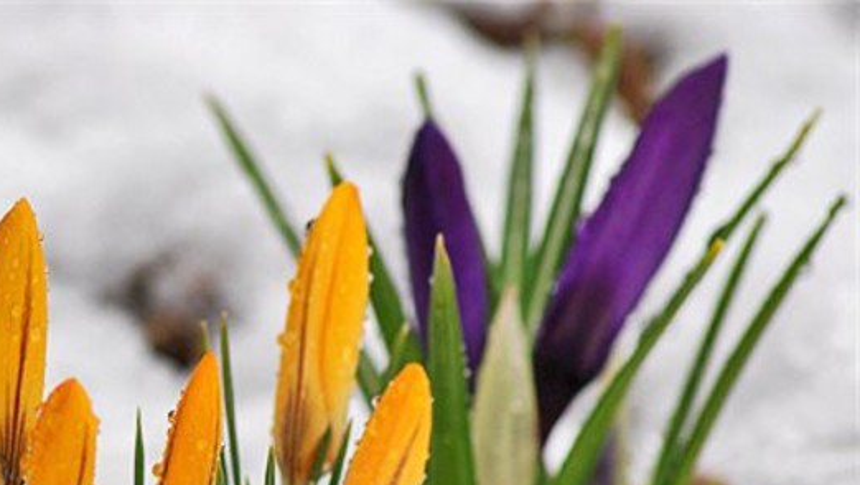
By my estimate, the purple petal located at (625, 238) is 39.7 centimetres from the camera.
The distance from the green leaf located at (608, 409) to the grass-like leaf located at (704, 428) is 2.9 centimetres.
In the real world, the longest dimension of the purple petal located at (625, 238) is about 7.0 centimetres.
The camera is separated from the green leaf located at (608, 409) by 39.9 centimetres.
